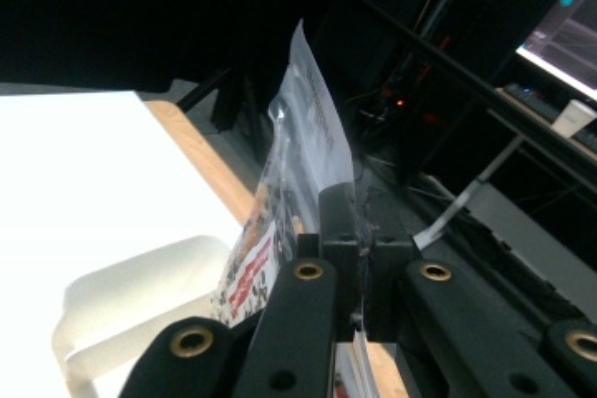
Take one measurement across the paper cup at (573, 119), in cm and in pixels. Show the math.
Actual size ≈ 7.0 cm
Edges: (562, 111), (583, 127)
Size in pixels = √((583 - 562)² + (127 - 111)²) = 26 px
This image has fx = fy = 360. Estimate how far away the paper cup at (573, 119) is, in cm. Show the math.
Depth = focal length × actual size / size in pixels = 360 × 7.0 / 26 = 96.9 cm
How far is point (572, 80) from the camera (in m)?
1.211
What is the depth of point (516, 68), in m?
1.328
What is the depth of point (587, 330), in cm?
5.7
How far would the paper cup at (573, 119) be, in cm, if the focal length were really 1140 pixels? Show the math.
Depth = focal length × actual size / size in pixels = 1140 × 7.0 / 26 = 306.9 cm
